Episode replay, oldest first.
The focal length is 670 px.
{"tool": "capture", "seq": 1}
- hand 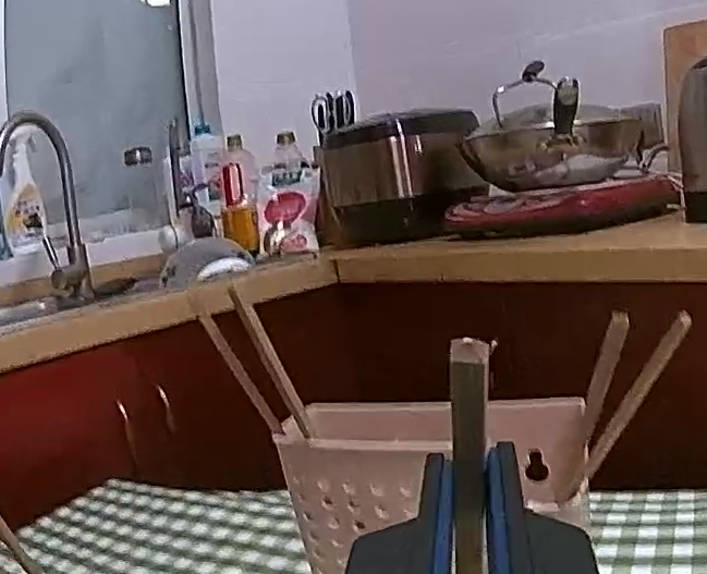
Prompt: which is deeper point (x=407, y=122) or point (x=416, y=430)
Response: Point (x=407, y=122)

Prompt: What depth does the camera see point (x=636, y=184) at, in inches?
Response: Approximately 38.4 inches

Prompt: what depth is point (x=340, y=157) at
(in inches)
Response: Approximately 48.5 inches

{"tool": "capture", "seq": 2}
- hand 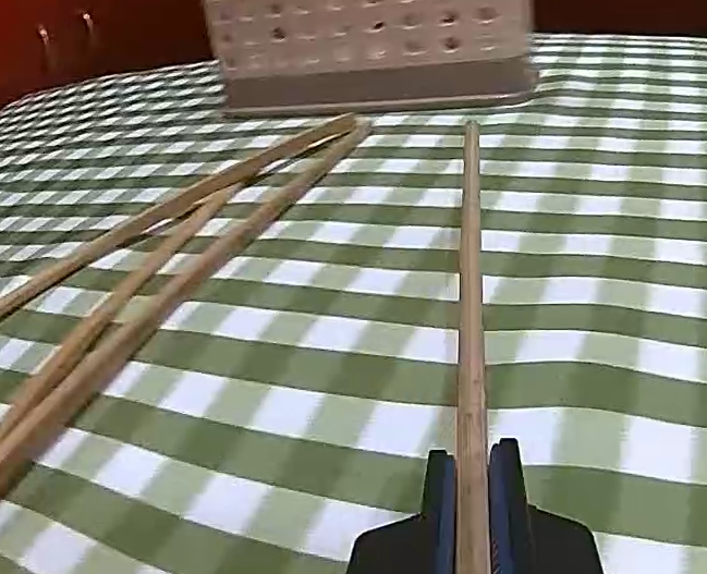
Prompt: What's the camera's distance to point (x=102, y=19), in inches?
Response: Approximately 32.8 inches

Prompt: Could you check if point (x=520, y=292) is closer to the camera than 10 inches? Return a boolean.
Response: True

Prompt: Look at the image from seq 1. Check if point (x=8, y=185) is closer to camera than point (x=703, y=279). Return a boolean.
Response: False

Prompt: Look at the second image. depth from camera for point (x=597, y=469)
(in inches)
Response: Approximately 4.9 inches

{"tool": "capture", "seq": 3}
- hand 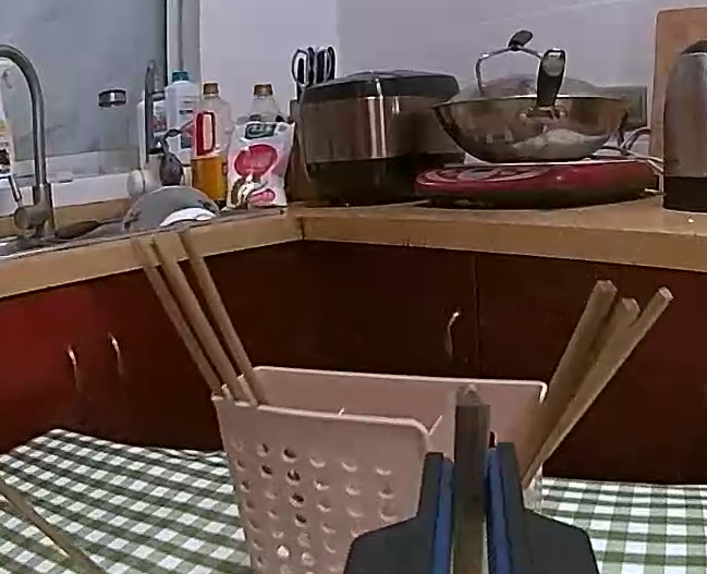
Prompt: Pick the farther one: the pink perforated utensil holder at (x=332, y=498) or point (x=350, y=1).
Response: Point (x=350, y=1)

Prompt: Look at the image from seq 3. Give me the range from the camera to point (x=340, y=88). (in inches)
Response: Approximately 45.4 inches

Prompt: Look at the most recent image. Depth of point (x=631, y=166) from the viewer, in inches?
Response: Approximately 38.8 inches

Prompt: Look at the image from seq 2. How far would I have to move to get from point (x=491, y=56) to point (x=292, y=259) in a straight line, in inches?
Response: Approximately 6.6 inches

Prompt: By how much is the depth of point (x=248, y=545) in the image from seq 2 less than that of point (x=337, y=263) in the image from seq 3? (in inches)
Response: 36.5 inches

